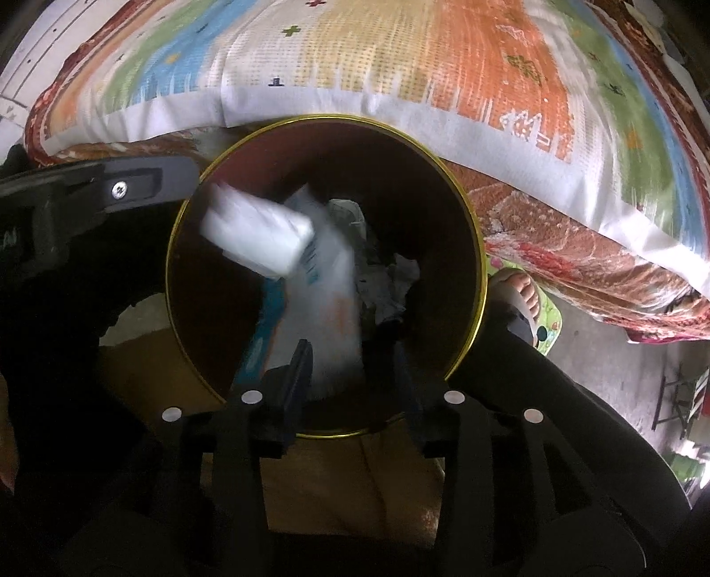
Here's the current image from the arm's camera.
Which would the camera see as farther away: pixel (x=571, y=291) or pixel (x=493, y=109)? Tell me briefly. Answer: Pixel (x=571, y=291) is farther.
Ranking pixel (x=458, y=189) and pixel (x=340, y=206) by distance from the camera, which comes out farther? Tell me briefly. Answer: Farther: pixel (x=340, y=206)
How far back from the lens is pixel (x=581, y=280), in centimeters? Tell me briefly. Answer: 25.9 centimetres.
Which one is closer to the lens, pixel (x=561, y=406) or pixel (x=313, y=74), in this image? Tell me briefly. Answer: Pretty sure it's pixel (x=561, y=406).
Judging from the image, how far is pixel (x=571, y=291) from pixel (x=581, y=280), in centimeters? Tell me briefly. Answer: Around 17.1 centimetres.
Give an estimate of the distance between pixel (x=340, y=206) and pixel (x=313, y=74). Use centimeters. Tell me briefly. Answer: approx 17.4 centimetres
